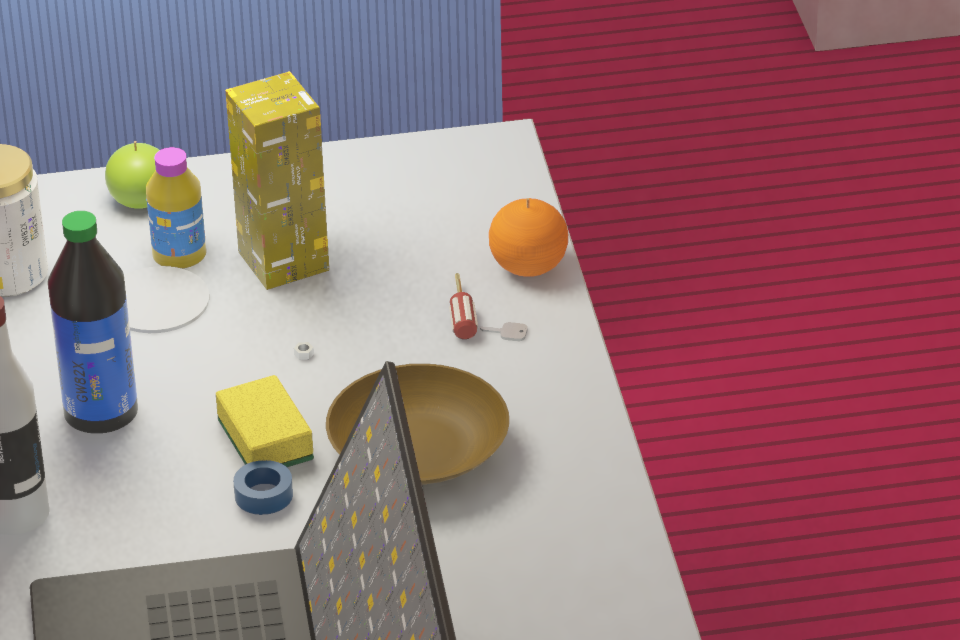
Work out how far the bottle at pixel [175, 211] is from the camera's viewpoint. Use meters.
About 3.18 m.

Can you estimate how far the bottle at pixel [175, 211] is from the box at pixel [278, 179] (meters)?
About 0.12 m.

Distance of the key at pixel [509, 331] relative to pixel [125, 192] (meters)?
About 0.42 m.

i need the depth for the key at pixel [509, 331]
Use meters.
About 3.13 m.

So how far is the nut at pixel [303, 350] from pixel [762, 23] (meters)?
About 1.72 m.

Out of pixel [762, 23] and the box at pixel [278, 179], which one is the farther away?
Pixel [762, 23].

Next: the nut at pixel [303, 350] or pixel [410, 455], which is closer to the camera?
Pixel [410, 455].

